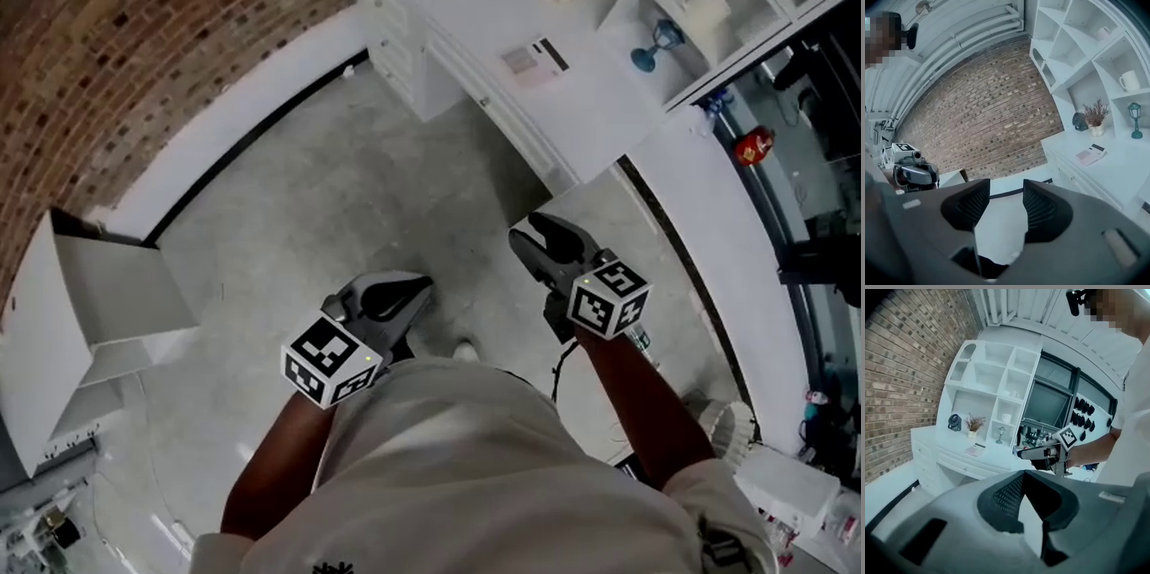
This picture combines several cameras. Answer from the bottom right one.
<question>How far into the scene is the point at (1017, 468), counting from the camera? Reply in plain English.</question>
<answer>It's about 128 cm away.</answer>
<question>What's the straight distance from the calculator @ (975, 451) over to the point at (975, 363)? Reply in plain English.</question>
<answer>It's about 96 cm.</answer>
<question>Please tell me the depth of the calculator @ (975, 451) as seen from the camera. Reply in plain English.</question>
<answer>The depth is 63 cm.</answer>
